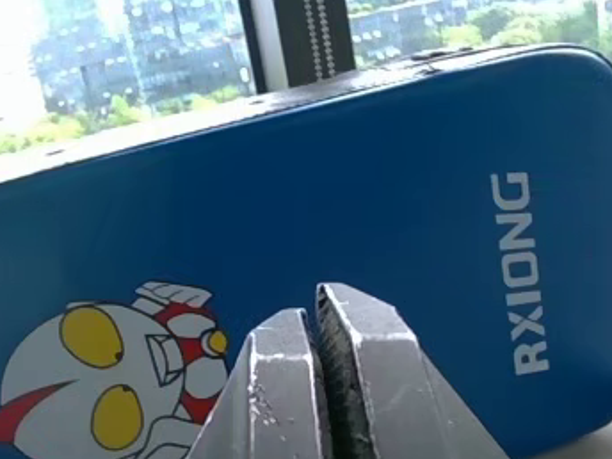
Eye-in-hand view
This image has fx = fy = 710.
The range from the camera to pixel (x=335, y=322) is 9 cm.
From where the picture was taken, pixel (x=114, y=150) is about 23 cm away.
Measured in 3D, the distance from pixel (x=79, y=235) to pixel (x=114, y=150) is 3 cm.
Seen from the camera, of pixel (x=273, y=150) and pixel (x=265, y=385) the further one is pixel (x=273, y=150).
The distance between the camera and pixel (x=50, y=456) comes out to 24 cm.
The actual distance between pixel (x=73, y=207) and pixel (x=50, y=456) is close to 9 cm.
The z-distance from the camera to pixel (x=73, y=207) is 23 cm.
